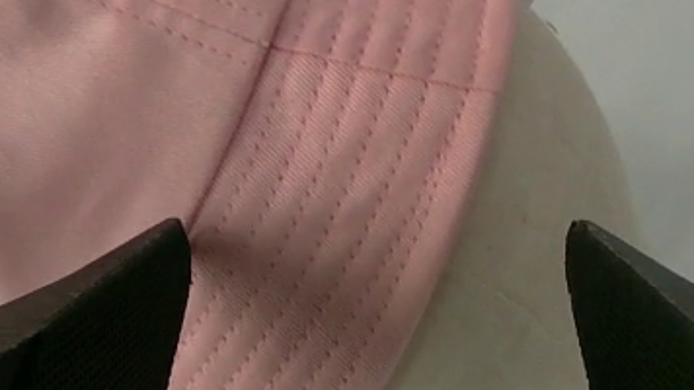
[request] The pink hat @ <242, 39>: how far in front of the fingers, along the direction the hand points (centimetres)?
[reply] Looks like 3.6cm.
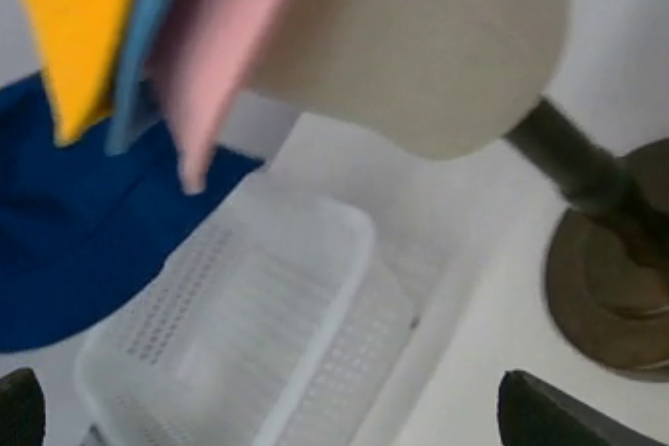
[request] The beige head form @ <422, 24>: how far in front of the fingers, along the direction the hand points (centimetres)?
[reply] Looks like 12.1cm.
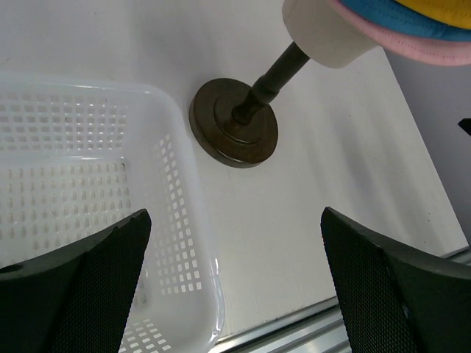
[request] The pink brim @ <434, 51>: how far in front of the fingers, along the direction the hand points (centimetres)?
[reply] Looks like 11.5cm.
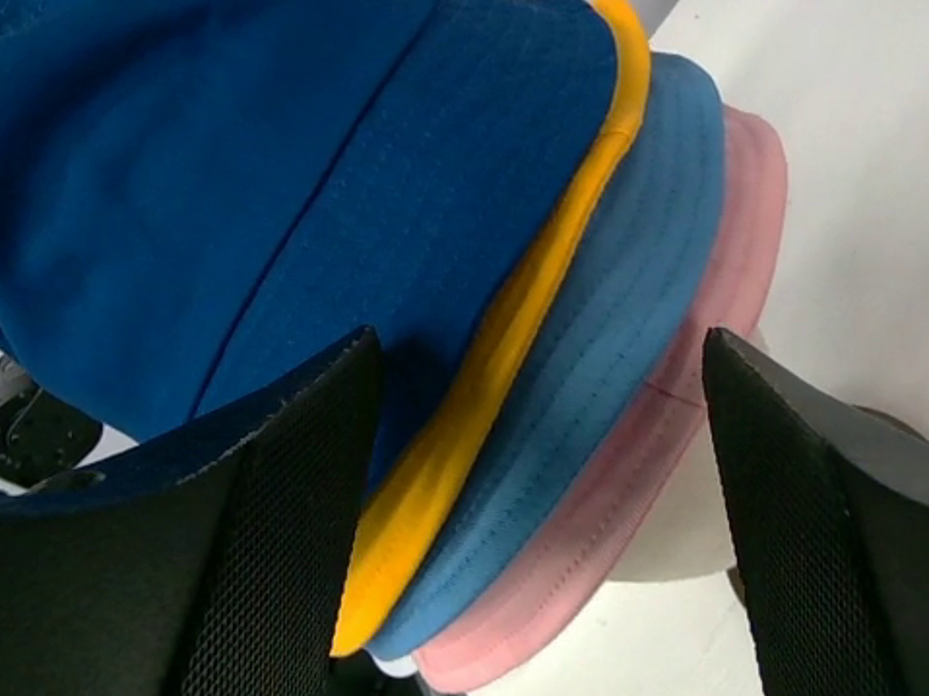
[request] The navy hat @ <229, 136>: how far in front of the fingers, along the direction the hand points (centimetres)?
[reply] Looks like 4.8cm.
